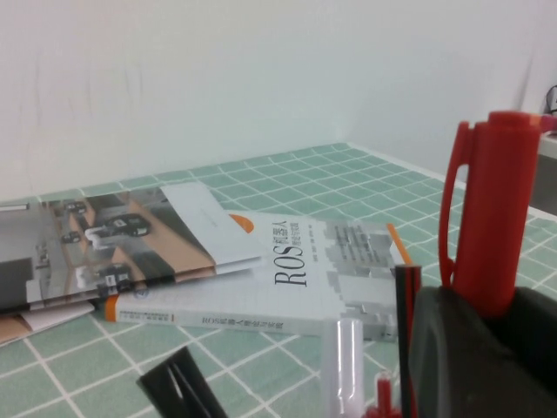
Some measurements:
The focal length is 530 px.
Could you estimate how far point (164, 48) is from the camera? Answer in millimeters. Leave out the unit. 592
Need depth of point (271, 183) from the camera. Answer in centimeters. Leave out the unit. 66.2
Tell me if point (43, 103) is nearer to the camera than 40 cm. no
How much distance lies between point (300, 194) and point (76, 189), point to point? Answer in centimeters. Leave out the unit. 25.6
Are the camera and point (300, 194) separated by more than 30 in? no
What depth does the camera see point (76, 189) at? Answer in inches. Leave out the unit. 23.1
